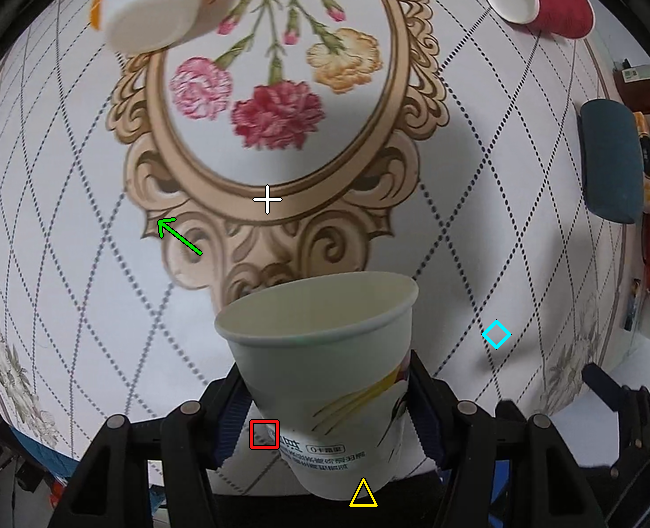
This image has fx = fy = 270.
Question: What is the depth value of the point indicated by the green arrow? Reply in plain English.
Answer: The depth is 13.1 cm.

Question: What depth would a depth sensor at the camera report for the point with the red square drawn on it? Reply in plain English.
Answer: Estimated at 15.7 cm.

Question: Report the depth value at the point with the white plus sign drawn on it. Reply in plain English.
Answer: That's 13.8 cm.

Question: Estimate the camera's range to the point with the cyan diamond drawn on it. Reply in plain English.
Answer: 16.7 cm, roughly.

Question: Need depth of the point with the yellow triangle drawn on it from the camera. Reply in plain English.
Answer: 8.7 cm.

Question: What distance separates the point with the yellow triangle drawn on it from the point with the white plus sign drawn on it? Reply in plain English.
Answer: ~14.9 cm

